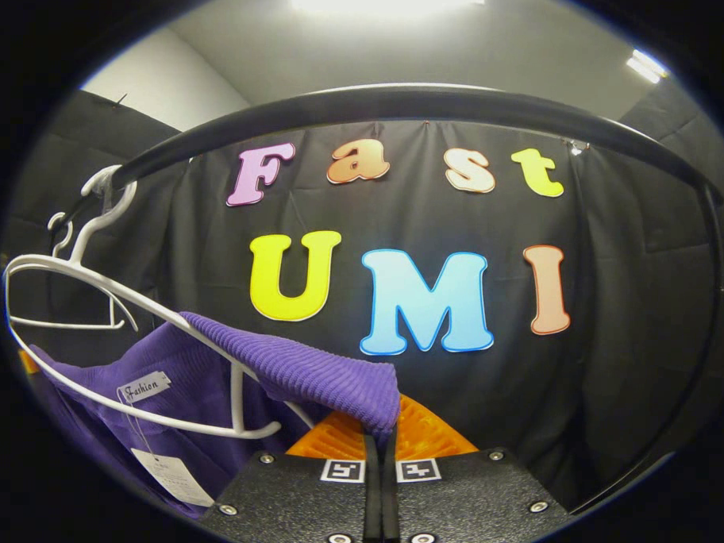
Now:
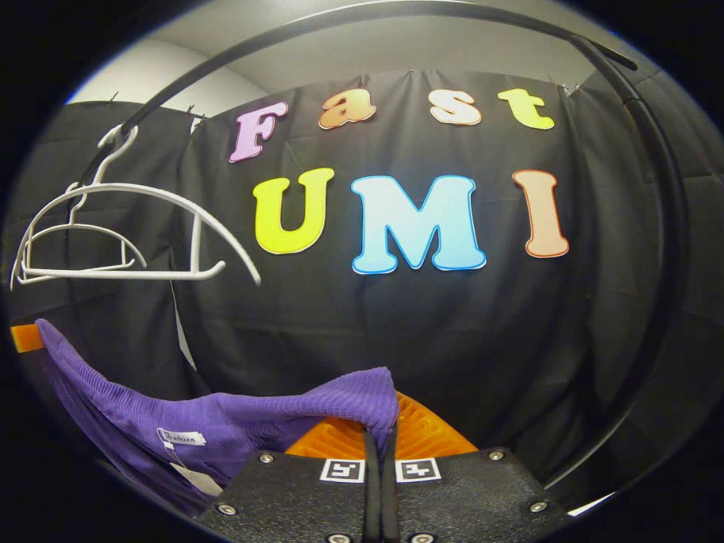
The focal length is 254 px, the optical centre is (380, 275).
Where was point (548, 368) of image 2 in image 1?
[543, 431]
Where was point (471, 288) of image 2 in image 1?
[477, 367]
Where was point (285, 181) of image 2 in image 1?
[286, 239]
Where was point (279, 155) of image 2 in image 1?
[282, 206]
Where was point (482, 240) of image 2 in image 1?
[490, 321]
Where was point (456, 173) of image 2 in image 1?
[469, 249]
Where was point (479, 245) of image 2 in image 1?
[487, 327]
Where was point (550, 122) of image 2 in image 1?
[560, 188]
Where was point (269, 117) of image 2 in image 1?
[274, 159]
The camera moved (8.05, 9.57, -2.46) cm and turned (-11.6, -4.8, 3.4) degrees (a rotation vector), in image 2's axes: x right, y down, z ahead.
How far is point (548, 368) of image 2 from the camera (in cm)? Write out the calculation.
Same point in image 1: (543, 431)
Lens distortion: too large to triangulate
Depth ≈ 65.0 cm
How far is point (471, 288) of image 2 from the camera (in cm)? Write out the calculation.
Same point in image 1: (477, 367)
Lens distortion: too large to triangulate
Depth ≈ 65.1 cm
